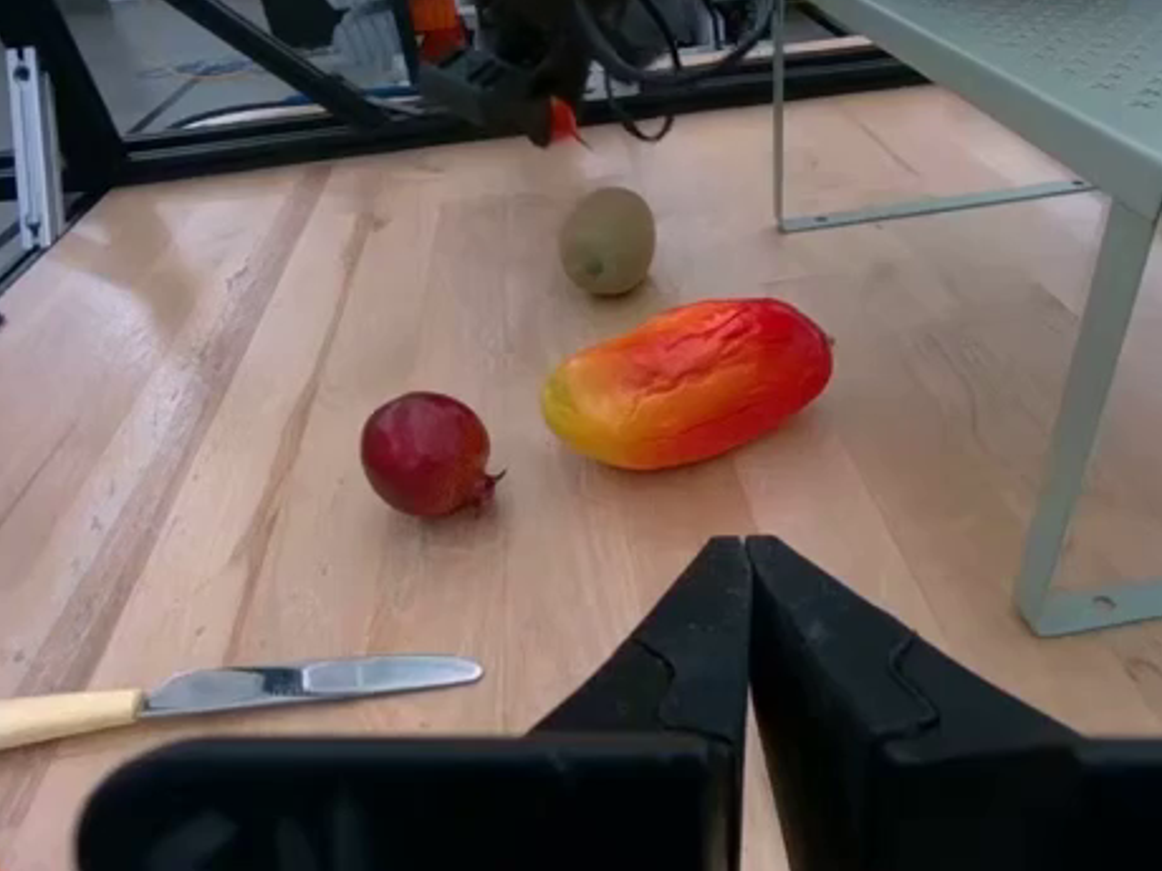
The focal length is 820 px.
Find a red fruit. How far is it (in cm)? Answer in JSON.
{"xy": [423, 440], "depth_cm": 30.5}
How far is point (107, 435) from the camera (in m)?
0.39
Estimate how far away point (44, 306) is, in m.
0.51
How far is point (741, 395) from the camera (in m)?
0.32
